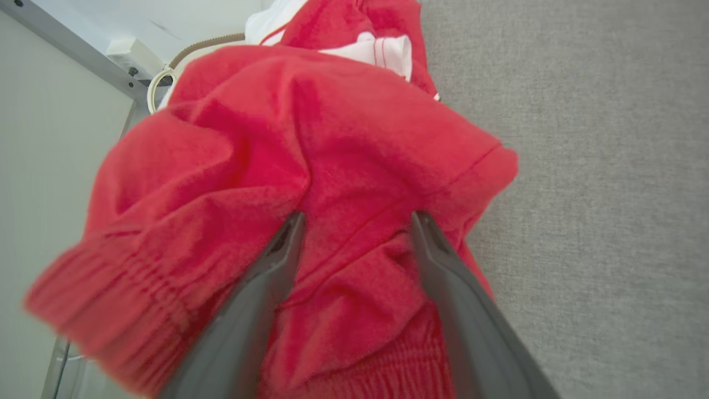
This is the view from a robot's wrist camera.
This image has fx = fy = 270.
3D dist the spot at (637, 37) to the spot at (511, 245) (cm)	12
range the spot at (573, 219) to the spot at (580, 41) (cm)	9
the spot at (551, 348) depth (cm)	9
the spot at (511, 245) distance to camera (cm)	10
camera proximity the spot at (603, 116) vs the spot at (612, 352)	spot at (612, 352)
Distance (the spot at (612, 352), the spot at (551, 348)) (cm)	2
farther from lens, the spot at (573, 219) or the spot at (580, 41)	spot at (580, 41)
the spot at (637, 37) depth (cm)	11
